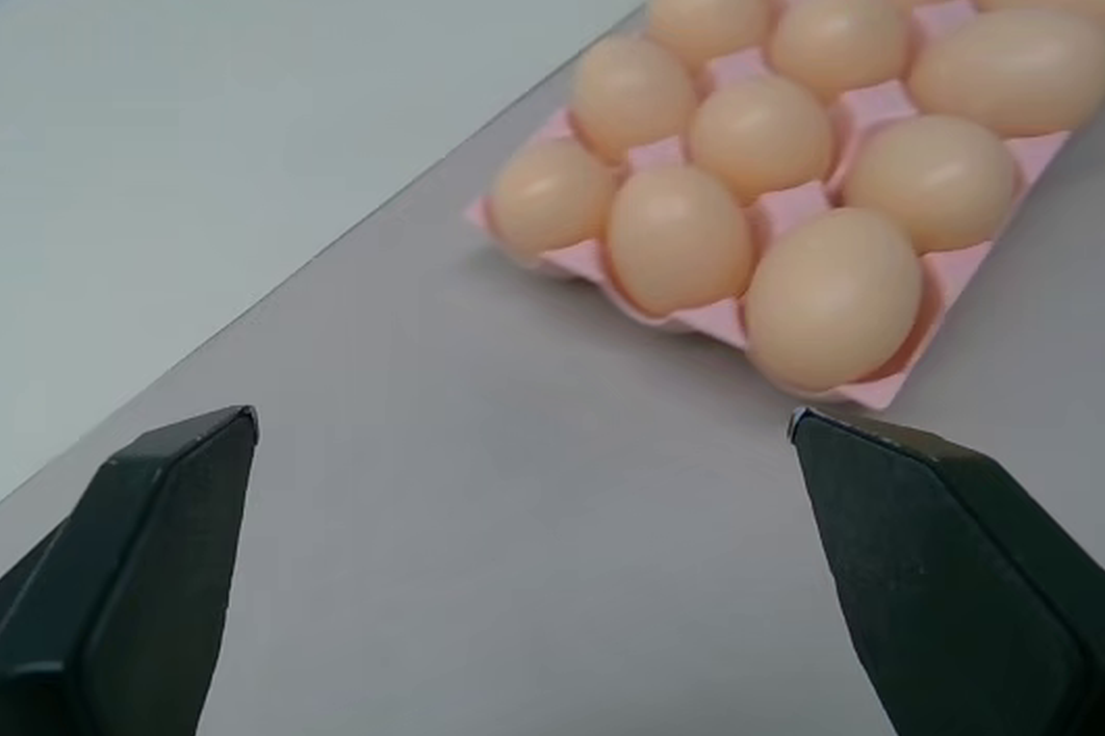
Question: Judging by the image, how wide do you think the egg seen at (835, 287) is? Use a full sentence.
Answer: The true width of the egg seen at (835, 287) is 0.045 meters.

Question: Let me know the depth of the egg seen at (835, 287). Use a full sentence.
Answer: The camera is separated from the egg seen at (835, 287) by 0.200 meters.

